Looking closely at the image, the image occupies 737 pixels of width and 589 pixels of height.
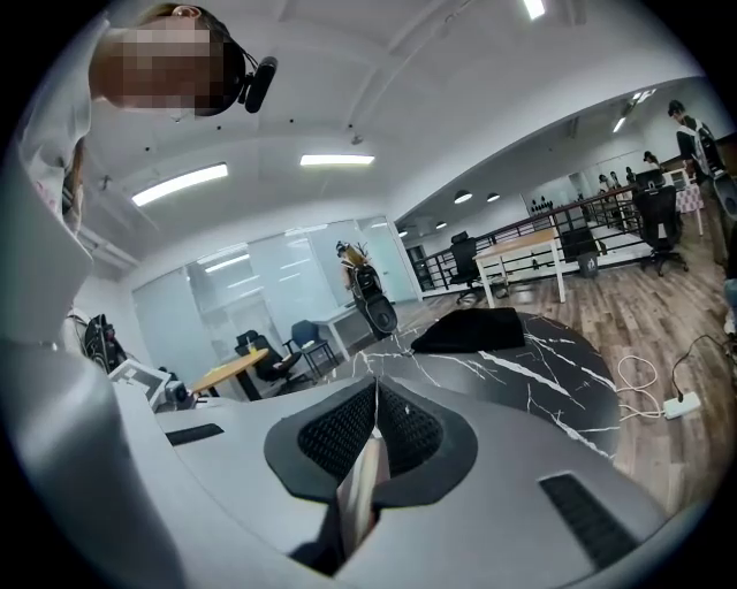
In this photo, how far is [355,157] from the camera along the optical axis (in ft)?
7.238

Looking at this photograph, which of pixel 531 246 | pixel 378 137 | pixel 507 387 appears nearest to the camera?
pixel 507 387

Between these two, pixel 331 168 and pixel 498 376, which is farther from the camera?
pixel 331 168

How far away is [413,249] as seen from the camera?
15.348 feet

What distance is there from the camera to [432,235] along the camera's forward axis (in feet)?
15.090

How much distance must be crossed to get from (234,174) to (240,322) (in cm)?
246.1

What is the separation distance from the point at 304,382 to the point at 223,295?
1875 mm

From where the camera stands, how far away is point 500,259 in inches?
94.27

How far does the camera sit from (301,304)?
111.44 inches

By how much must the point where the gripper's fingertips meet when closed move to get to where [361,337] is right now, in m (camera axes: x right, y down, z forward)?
(-0.271, 0.802, 3.113)

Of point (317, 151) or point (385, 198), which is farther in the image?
point (385, 198)

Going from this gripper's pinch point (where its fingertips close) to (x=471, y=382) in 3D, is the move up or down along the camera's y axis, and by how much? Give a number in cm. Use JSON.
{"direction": "down", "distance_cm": 13.8}

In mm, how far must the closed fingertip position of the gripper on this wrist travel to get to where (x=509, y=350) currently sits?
416

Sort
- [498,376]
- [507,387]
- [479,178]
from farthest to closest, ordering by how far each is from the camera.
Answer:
[479,178] → [498,376] → [507,387]

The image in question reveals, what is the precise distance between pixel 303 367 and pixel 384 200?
398.3cm

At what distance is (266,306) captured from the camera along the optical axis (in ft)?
8.404

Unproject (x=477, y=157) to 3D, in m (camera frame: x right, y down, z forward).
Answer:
(1.603, -2.146, 2.103)

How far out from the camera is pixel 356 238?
351.6 cm

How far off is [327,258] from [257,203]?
5.538 ft

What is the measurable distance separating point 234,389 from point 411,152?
5236 mm

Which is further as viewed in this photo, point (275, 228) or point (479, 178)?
point (479, 178)

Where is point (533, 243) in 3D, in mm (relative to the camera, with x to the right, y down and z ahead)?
(1687, -527, 1445)

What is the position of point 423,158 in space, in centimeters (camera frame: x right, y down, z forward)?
(90.4, -257.1, 278.1)

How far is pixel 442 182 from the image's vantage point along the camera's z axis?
2.775m

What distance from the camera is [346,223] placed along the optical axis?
3.435m

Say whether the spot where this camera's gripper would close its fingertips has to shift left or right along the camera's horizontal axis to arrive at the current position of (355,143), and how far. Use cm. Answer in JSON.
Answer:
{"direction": "left", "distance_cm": 27.2}

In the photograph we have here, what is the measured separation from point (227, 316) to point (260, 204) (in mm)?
2051
